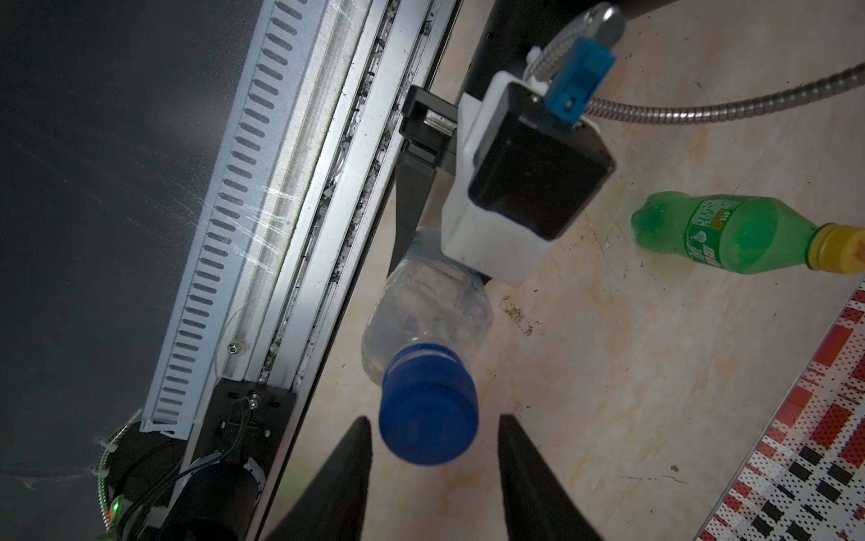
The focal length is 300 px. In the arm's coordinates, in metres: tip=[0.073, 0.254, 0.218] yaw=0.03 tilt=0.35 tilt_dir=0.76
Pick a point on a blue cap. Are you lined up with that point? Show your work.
Blue cap: at (428, 414)
Where the gripper would land: (437, 438)
Gap right in the picture ≈ -0.003 m
Gap up in the picture ≈ 0.010 m
Picture right, in the arm's axes = (cos(yaw), sin(yaw)) = (cos(0.03), sin(0.03)) = (1.000, 0.030)
Picture up, in the arm's axes = (-sin(yaw), cos(yaw)) = (-0.030, 1.000)
Move = gap right × picture right + gap up × picture up = -0.003 × (1.000, 0.030) + 0.010 × (-0.030, 1.000) = (-0.003, 0.010) m
Goal = tip + move = (0.073, 0.254) + (-0.003, 0.010) = (0.070, 0.264) m
Length of the move = √((-0.003)² + 0.010²) = 0.010 m
Lined up (within 0.02 m)? 0.010 < 0.02, so yes
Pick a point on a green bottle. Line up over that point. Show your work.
Green bottle: at (740, 233)
Where the gripper would land: (437, 438)
Gap right in the picture ≈ 0.281 m
Gap up in the picture ≈ 0.039 m
Picture right, in the arm's axes = (cos(yaw), sin(yaw)) = (cos(0.03), sin(0.03)) = (1.000, 0.030)
Picture up, in the arm's axes = (-sin(yaw), cos(yaw)) = (-0.030, 1.000)
Move = gap right × picture right + gap up × picture up = 0.281 × (1.000, 0.030) + 0.039 × (-0.030, 1.000) = (0.280, 0.047) m
Goal = tip + move = (0.073, 0.254) + (0.280, 0.047) = (0.353, 0.301) m
Length of the move = √(0.280² + 0.047²) = 0.284 m
Lined up to begin with (within 0.02 m)? 0.284 ≥ 0.02, so no
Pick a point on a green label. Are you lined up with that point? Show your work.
Green label: at (710, 218)
Where the gripper would land: (437, 438)
Gap right in the picture ≈ 0.278 m
Gap up in the picture ≈ 0.048 m
Picture right, in the arm's axes = (cos(yaw), sin(yaw)) = (cos(0.03), sin(0.03)) = (1.000, 0.030)
Picture up, in the arm's axes = (-sin(yaw), cos(yaw)) = (-0.030, 1.000)
Move = gap right × picture right + gap up × picture up = 0.278 × (1.000, 0.030) + 0.048 × (-0.030, 1.000) = (0.277, 0.056) m
Goal = tip + move = (0.073, 0.254) + (0.277, 0.056) = (0.350, 0.310) m
Length of the move = √(0.277² + 0.056²) = 0.283 m
Lined up (within 0.02 m)? 0.283 ≥ 0.02, so no
